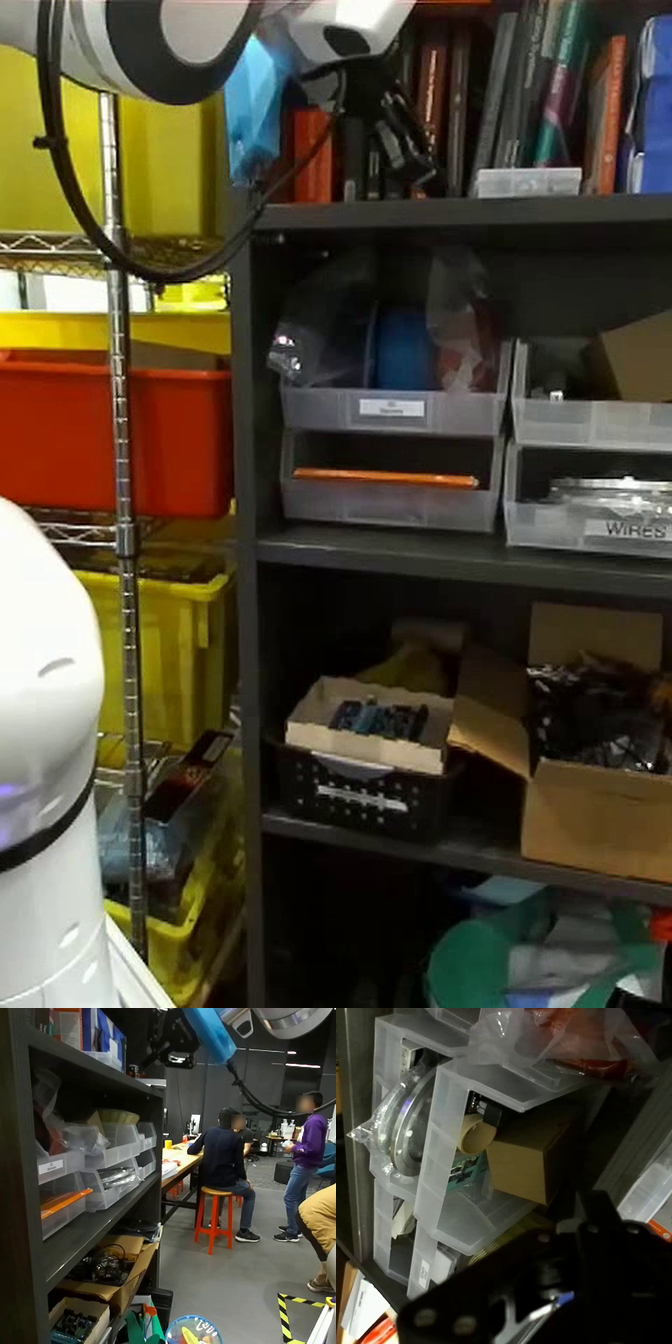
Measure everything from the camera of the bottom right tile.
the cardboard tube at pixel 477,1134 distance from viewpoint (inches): 19.2
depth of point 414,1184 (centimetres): 55.8
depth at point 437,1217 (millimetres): 521
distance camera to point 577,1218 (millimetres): 150
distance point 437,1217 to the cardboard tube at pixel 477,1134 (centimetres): 13.9
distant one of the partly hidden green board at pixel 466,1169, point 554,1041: partly hidden green board at pixel 466,1169
